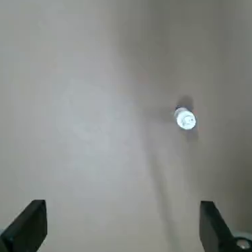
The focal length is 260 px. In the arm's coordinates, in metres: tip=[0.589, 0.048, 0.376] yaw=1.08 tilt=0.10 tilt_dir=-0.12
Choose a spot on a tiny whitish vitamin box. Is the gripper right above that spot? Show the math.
Tiny whitish vitamin box: at (185, 119)
Going straight down, the gripper lands at: (130, 103)
Error right in the image: about 0.100 m
Error up in the image: about -0.021 m
Image right, in the arm's axes = (cos(yaw), sin(yaw)) = (cos(1.08), sin(1.08)) = (0.471, 0.882)
Image up, in the arm's axes = (-sin(yaw), cos(yaw)) = (-0.882, 0.471)
Move = error right * image right + error up * image up = 0.100 * (0.471, 0.882) + (-0.021) * (-0.882, 0.471) = (0.066, 0.078) m
New position = tip + move = (0.589, 0.048) + (0.066, 0.078) = (0.655, 0.126) m
Distance to move = sqrt(0.066^2 + 0.078^2) = 0.102 m
Lined up (within 0.02 m)? 0.102 >= 0.02, so no
